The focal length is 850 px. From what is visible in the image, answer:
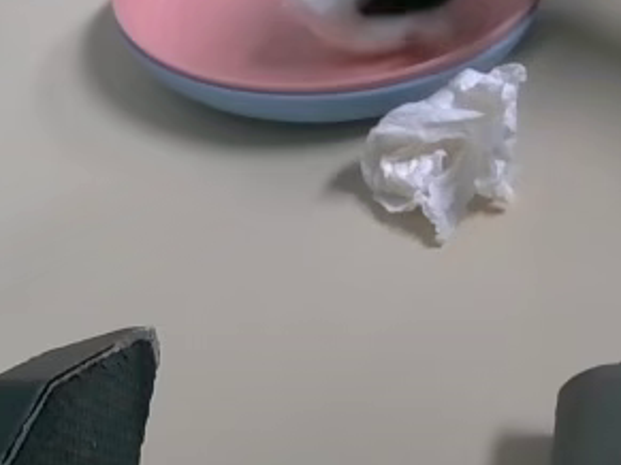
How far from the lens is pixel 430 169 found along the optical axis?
0.295 metres

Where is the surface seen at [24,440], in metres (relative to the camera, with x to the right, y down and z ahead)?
(-0.023, 0.017, 0.070)

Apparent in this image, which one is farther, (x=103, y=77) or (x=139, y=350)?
(x=103, y=77)

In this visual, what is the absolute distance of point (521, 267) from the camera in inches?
10.51

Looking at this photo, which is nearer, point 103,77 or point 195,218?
point 195,218

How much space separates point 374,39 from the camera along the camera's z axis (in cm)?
34.9

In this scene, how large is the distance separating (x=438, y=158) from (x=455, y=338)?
0.239ft

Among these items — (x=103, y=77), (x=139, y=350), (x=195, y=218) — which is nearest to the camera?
(x=139, y=350)

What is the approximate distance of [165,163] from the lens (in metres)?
0.333

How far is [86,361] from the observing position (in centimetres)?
8.5

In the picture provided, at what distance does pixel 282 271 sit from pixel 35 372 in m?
0.201

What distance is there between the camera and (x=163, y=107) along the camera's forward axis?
1.184ft

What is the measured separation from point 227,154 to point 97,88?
8.3 cm

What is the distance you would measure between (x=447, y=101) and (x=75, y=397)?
0.792 ft

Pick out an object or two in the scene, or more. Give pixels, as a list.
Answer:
- plates (201, 65)

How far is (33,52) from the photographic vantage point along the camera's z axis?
410 millimetres

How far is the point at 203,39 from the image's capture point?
1.256 feet

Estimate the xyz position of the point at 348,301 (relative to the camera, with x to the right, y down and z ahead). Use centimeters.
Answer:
(1.2, 2.2, 26.7)
